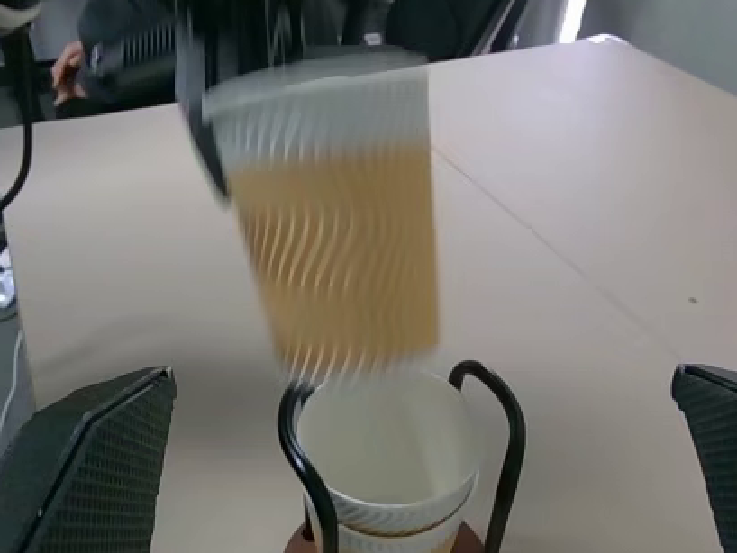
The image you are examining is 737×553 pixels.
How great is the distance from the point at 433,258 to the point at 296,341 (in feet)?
0.163

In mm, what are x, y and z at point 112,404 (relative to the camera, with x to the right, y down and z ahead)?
(-30, 15, 82)

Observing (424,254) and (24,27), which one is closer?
(424,254)

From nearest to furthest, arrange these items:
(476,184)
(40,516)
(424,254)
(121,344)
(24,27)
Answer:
1. (40,516)
2. (424,254)
3. (24,27)
4. (121,344)
5. (476,184)

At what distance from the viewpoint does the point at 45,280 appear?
20.12 inches

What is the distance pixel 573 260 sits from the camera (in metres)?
0.537

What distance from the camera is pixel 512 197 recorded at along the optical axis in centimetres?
61.0

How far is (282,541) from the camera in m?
0.340

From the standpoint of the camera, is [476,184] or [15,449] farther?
[476,184]

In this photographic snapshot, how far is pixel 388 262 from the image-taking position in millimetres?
213

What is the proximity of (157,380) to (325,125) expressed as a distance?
0.116 m

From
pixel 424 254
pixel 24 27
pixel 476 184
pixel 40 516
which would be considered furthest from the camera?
pixel 476 184

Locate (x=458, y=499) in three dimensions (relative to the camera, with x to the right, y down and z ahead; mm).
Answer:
(32, 79, 250)

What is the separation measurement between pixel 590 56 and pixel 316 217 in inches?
30.76

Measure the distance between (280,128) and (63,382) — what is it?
30.2 cm

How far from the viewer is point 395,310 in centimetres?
21.8

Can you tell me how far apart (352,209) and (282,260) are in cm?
2.6

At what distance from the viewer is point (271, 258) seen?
212 mm

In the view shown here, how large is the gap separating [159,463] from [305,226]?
11.8 centimetres

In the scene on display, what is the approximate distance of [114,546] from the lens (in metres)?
0.077

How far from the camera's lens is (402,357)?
0.728 feet

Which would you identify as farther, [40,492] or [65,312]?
[65,312]

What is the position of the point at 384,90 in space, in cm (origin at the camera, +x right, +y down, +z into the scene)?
(0.5, -5.0, 19.9)
